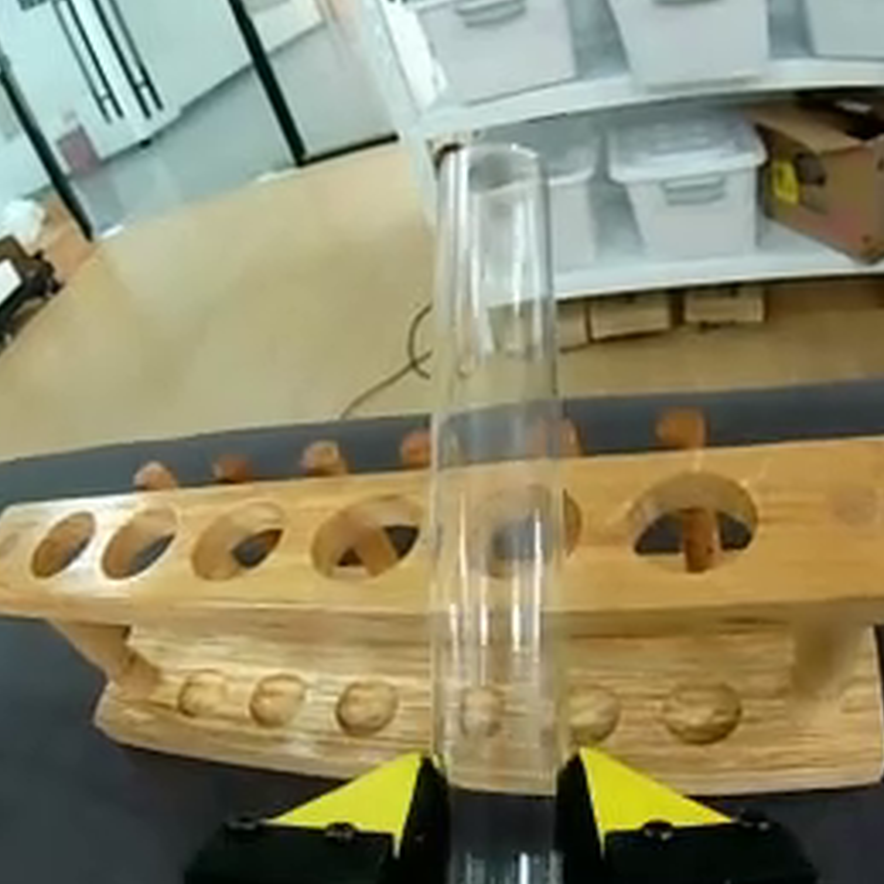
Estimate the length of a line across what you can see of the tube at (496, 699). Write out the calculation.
Real size ≈ 1.8 cm
Opposite edges: (435, 700), (561, 699)
Size in pixels = √((561 − 435)² + (700 − 699)²) = 126 px
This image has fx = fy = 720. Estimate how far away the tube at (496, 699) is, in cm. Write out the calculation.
Depth = focal length × real size ÷ size in pixels = 720 × 1.8 ÷ 126 = 10.3 cm
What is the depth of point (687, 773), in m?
0.159
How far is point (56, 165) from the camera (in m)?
3.124
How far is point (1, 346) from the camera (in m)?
2.806
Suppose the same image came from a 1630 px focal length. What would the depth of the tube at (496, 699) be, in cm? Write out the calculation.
Depth = focal length × real size ÷ size in pixels = 1630 × 1.8 ÷ 126 = 23.3 cm
